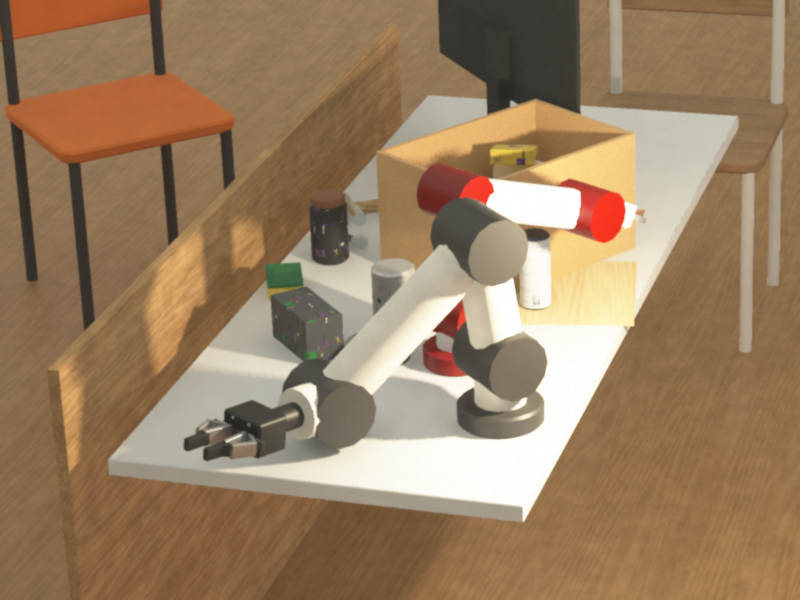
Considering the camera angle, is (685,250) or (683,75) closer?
(685,250)

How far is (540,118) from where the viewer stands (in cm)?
478.8

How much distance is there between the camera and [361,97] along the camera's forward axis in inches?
207.84

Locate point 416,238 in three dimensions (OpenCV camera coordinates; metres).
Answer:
(0.029, -0.108, 4.562)

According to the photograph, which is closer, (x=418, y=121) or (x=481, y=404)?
(x=481, y=404)

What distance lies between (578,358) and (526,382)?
0.952 feet

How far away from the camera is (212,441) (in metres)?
3.872

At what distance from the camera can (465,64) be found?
521.1cm

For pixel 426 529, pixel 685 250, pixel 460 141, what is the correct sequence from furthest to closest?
pixel 685 250
pixel 426 529
pixel 460 141

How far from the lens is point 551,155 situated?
4795mm

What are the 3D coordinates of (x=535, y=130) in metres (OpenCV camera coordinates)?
(0.250, -0.313, 4.808)

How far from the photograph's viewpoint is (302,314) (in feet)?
14.111

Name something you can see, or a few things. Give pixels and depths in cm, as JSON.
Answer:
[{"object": "can", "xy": [536, 271], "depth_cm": 443.3}, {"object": "monitor", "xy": [516, 48], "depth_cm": 497.1}]

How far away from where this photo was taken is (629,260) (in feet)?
15.266

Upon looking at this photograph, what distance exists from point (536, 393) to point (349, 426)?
0.316m

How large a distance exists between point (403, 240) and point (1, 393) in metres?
1.562

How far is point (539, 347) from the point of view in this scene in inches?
157.71

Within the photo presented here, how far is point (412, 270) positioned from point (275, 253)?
1.804ft
